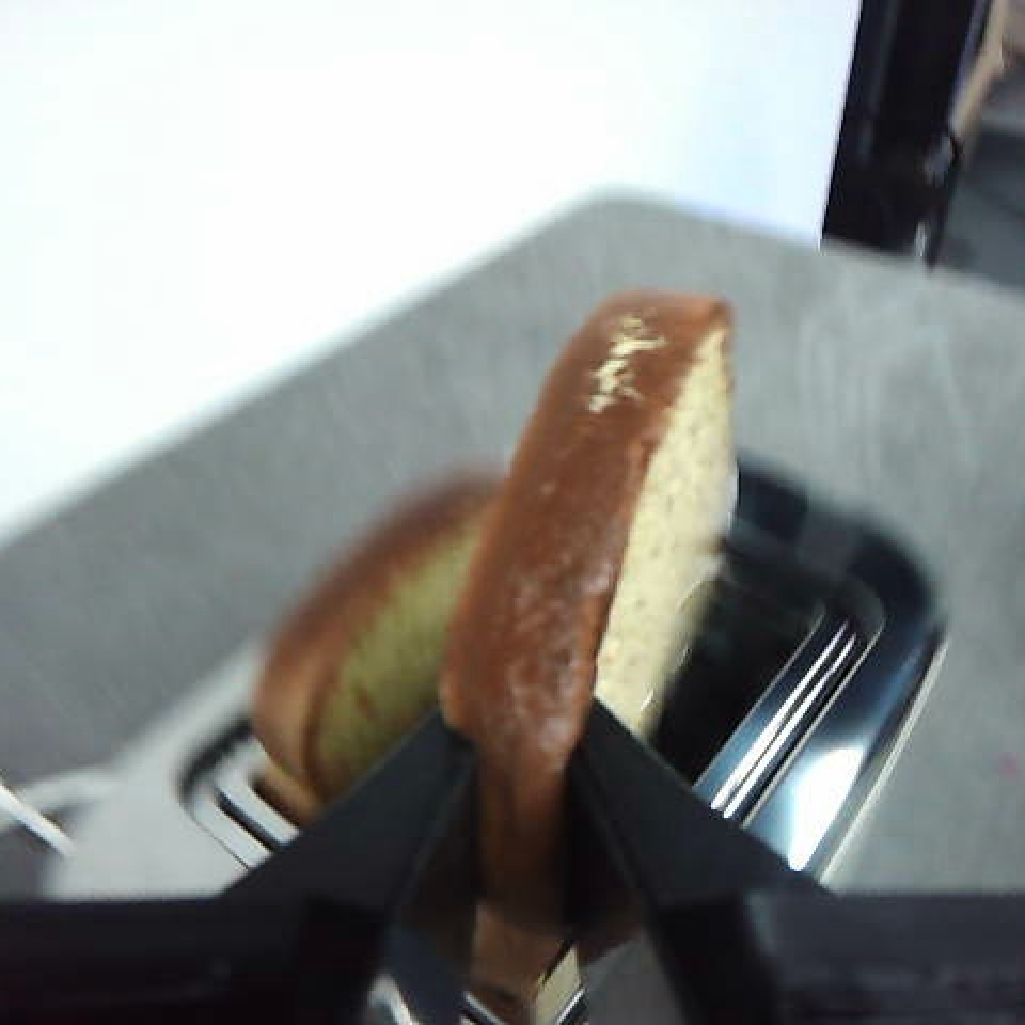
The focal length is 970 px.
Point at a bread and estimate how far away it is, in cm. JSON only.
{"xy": [605, 522], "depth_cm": 10.5}
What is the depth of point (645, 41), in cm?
94.8
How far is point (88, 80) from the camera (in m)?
0.531
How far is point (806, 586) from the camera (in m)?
0.298
